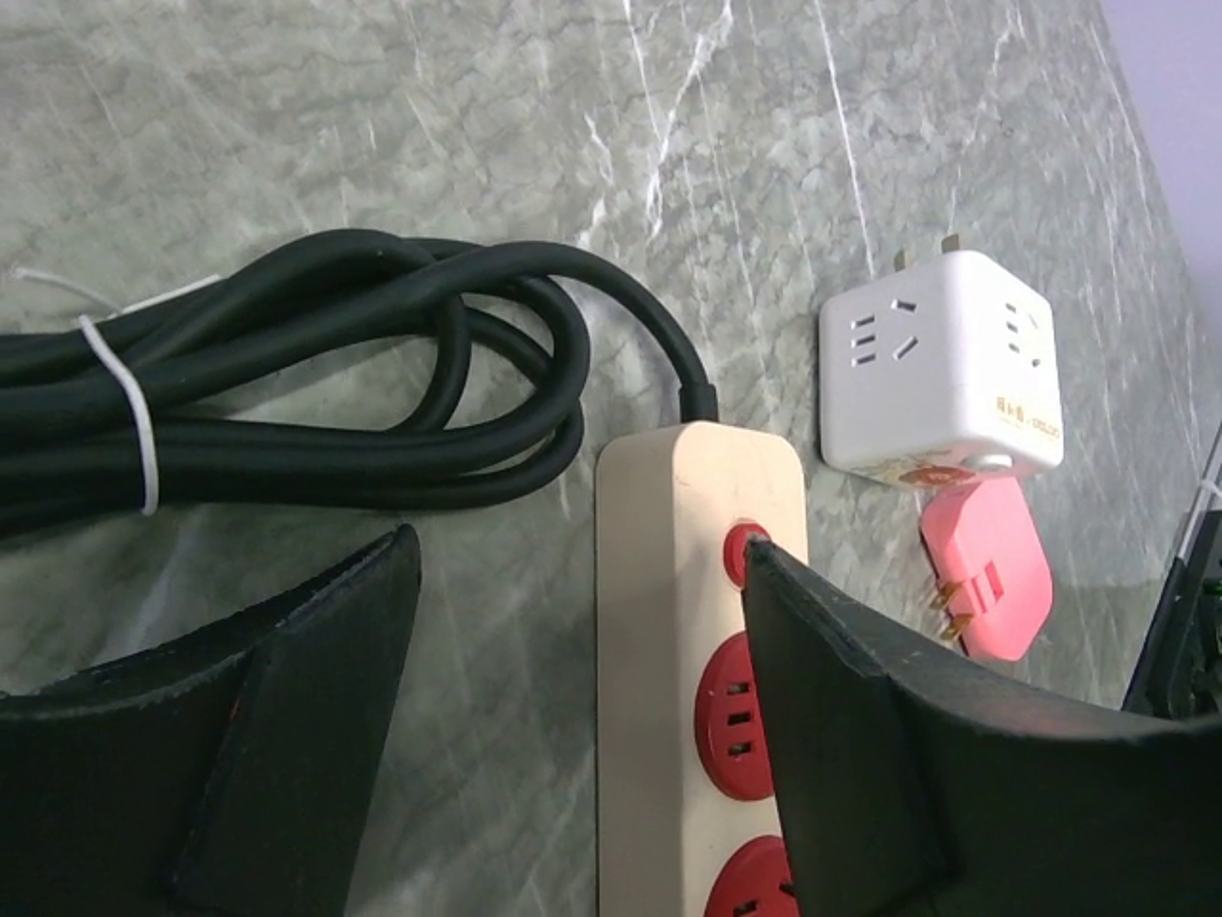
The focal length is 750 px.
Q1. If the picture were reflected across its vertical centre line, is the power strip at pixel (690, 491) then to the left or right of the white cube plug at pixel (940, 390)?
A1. Right.

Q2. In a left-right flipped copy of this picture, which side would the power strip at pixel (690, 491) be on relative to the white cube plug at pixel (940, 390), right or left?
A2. Right.

